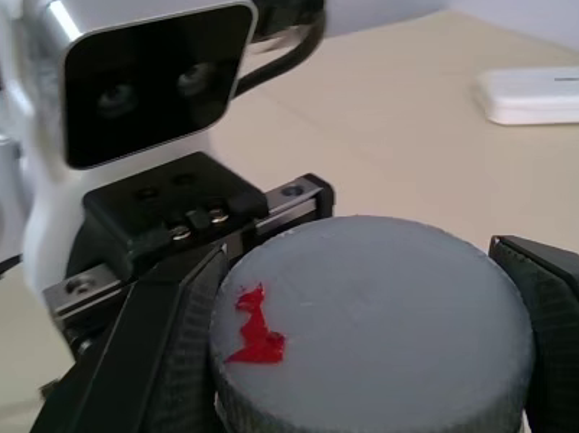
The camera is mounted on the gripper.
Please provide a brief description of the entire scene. A round grey object with an irregular red mark on its top sits between the black fingers of a gripper. Behind it, at the upper left, is white and black robotic equipment with a dark glossy panel. A pale tabletop fills much of the background, with a white object lying on it at the right.
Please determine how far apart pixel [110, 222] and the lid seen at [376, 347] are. 7.8 centimeters
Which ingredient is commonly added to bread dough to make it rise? Yeast.
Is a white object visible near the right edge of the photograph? Yes, it is.
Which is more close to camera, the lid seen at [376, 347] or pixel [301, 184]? the lid seen at [376, 347]
